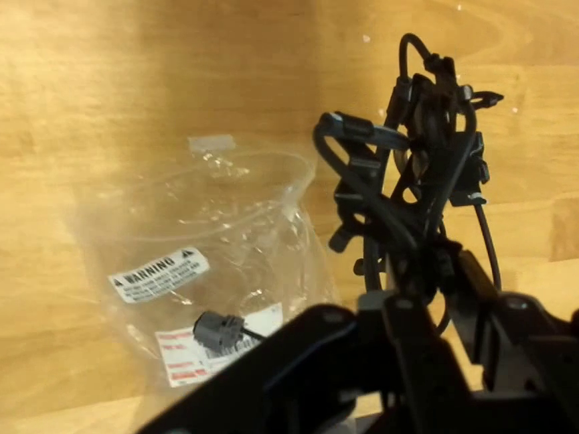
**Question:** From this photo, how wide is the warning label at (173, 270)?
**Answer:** Best guess: 0.025 m.

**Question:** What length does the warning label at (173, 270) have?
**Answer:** It's about 0.068 m long.

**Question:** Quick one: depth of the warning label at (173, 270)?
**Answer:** About 0.350 m.

